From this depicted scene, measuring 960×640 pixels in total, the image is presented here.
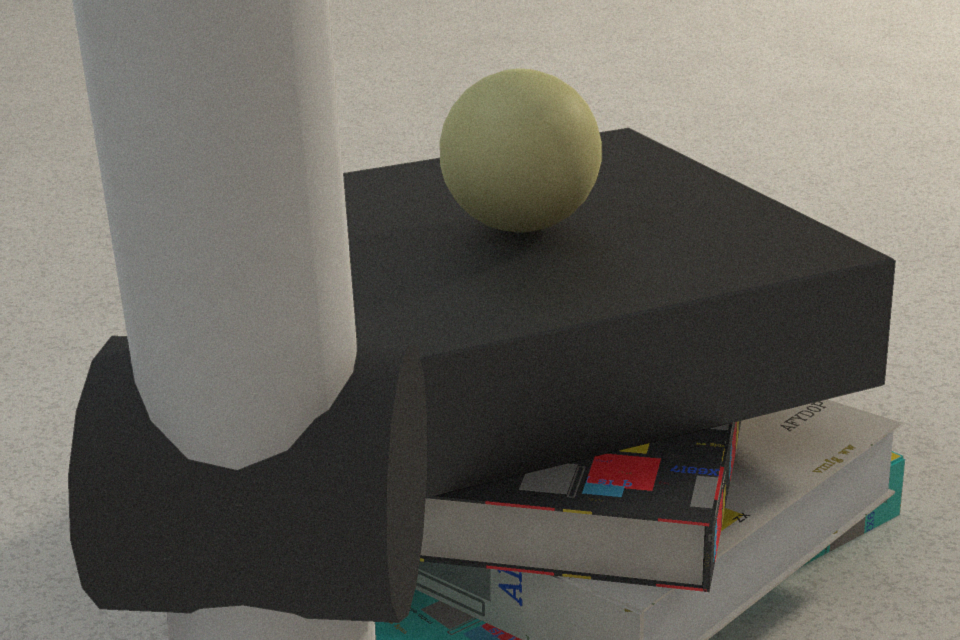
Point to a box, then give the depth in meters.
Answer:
[610, 310], 0.521 meters

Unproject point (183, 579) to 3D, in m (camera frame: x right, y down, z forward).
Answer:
(-0.067, 0.059, 0.377)

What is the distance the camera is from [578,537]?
0.507 m

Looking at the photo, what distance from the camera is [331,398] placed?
37.1cm

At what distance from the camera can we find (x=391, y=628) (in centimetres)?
53.9

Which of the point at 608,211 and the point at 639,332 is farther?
the point at 608,211

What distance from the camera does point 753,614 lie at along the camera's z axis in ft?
1.935

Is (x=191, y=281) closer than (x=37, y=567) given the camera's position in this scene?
Yes

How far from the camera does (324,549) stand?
367 millimetres

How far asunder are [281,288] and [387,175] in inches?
12.01

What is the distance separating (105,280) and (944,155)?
1.773ft

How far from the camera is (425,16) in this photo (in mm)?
1468

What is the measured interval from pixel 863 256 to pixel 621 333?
0.322 ft

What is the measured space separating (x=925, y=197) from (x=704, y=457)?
0.522 meters

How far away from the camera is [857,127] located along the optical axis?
113.6 cm

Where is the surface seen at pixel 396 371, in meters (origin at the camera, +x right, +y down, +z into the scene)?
(-0.019, 0.012, 0.377)

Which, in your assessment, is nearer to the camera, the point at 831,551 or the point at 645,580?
the point at 645,580

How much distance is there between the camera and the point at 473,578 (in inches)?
21.21
